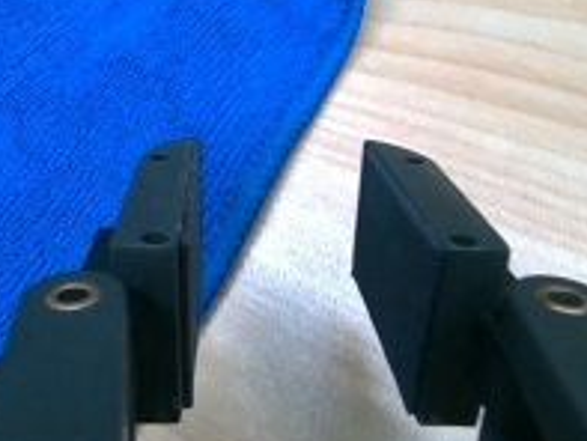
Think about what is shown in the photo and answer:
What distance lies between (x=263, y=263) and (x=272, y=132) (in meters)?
0.033

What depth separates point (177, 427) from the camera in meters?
0.126

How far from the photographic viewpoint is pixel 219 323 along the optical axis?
5.33 inches

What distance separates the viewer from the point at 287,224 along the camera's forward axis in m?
0.146

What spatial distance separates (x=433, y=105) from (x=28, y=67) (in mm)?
105

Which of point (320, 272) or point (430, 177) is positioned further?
point (320, 272)

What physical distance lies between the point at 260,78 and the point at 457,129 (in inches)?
1.93

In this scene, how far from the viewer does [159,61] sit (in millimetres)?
162

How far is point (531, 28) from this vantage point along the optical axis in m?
0.169

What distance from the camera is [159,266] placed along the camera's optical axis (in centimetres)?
7.3

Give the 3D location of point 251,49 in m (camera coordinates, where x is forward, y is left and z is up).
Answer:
(0.166, 0.011, 0.045)

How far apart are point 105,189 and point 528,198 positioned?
3.71 inches

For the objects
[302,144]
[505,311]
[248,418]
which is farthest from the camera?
[302,144]

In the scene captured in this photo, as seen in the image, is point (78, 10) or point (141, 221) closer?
point (141, 221)

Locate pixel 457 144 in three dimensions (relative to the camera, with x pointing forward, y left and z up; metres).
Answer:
(0.154, -0.038, 0.018)

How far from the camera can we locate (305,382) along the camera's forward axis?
0.426 feet

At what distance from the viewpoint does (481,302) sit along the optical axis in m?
0.077

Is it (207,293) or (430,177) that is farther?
(207,293)

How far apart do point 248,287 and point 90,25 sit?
0.087m

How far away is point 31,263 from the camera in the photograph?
13.2cm

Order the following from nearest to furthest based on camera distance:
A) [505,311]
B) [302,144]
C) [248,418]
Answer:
[505,311], [248,418], [302,144]

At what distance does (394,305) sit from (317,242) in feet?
0.183

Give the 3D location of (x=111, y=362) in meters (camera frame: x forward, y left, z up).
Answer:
(0.061, 0.017, -0.013)
